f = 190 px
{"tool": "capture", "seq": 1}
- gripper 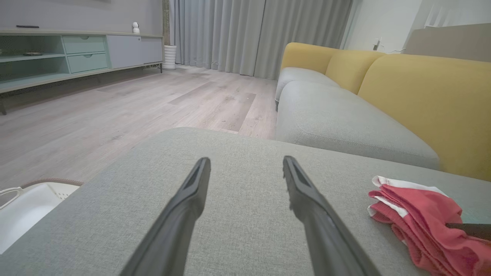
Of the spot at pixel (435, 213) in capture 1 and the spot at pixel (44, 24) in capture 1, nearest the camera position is the spot at pixel (435, 213) in capture 1.
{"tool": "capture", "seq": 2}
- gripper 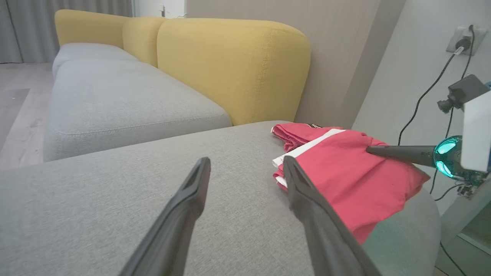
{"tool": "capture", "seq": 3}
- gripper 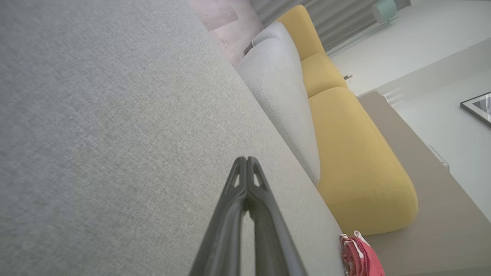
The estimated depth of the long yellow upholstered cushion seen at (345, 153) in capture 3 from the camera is 97 cm.
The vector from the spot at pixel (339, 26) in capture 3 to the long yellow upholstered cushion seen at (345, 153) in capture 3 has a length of 324 cm.
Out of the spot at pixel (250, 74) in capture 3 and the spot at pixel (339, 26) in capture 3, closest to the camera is the spot at pixel (250, 74) in capture 3.
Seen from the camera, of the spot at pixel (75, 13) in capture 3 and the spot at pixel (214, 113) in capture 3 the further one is the spot at pixel (214, 113) in capture 3.
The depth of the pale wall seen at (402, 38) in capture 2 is 78 cm.
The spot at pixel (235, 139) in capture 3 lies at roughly 27 cm from the camera.
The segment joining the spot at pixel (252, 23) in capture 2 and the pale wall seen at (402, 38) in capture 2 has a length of 67 cm.
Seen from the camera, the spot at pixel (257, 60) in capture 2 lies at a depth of 67 cm.
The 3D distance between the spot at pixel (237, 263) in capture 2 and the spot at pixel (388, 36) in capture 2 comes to 107 cm.
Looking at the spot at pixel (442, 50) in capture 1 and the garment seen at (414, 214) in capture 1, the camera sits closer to the garment seen at (414, 214) in capture 1.
